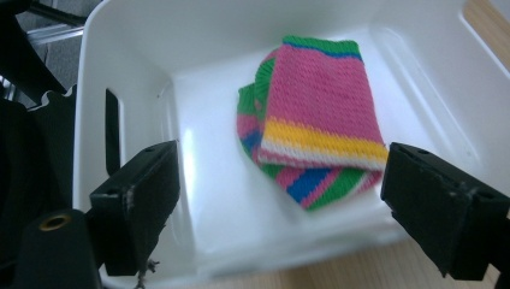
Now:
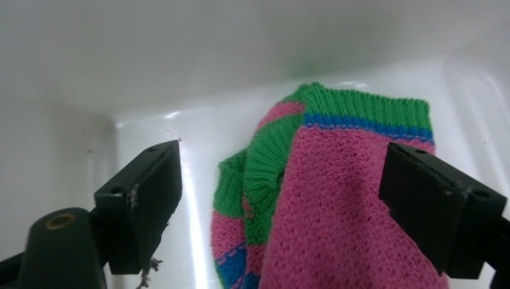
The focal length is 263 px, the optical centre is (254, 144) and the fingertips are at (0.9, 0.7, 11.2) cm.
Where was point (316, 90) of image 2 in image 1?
[290, 36]
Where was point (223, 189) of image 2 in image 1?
[242, 101]
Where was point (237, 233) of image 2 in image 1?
[253, 122]
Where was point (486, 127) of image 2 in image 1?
[399, 58]
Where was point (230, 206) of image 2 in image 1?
[247, 108]
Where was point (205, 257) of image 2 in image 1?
[234, 138]
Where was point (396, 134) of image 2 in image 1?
[338, 56]
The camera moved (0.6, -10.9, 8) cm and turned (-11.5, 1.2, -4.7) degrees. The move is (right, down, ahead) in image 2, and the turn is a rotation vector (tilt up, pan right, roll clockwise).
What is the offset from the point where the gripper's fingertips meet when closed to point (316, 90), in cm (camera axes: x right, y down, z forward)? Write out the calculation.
Same point in image 1: (290, 36)
Lens distortion: small
Corrected for the turn = (290, 36) rotated by (11.5, -1.2, 4.7) degrees = (300, -28)
Parallax in y = -28 - 90 = -118 px
Pixels from centre = -28 - 144 = -172 px
Depth = (focal length * move down - pixels from centre * move ahead) / parallax = (263 * (-10.9) - (-172) * 8) / (-118) = (-2866.7 - (-1376)) / (-118) = -1490.7 / (-118) = 12.6 cm
Right of the camera = (x - centre x) * depth / focal length = (316 - 254) * 12.6 / 263 = 3.0 cm
Down from the camera = (y - centre y) * depth / focal length = (90 - 144) * 12.6 / 263 = -2.6 cm
Offset = (right, down, depth) - fingertips = (3.0, -2.6, 12.6) - (0.9, 0.7, 11.2) = (2.1, -3.3, 1.4) cm
Between the fingers? no
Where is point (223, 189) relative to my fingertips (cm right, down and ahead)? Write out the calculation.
Same point in image 1: (242, 101)
Lens distortion: small
Corrected for the turn = (242, 101) rotated by (11.5, -1.2, 4.7) degrees = (242, 43)
Parallax in y = 43 - 189 = -146 px
Pixels from centre = 43 - 144 = -101 px
Depth = (focal length * move down - pixels from centre * move ahead) / parallax = (263 * (-10.9) - (-101) * 8) / (-146) = (-2866.7 - (-808)) / (-146) = -2058.7 / (-146) = 14.1 cm
Right of the camera = (x - centre x) * depth / focal length = (223 - 254) * 14.1 / 263 = -1.7 cm
Down from the camera = (y - centre y) * depth / focal length = (189 - 144) * 14.1 / 263 = 2.4 cm
Offset = (right, down, depth) - fingertips = (-1.7, 2.4, 14.1) - (0.9, 0.7, 11.2) = (-2.6, 1.7, 2.9) cm
Between the fingers? no
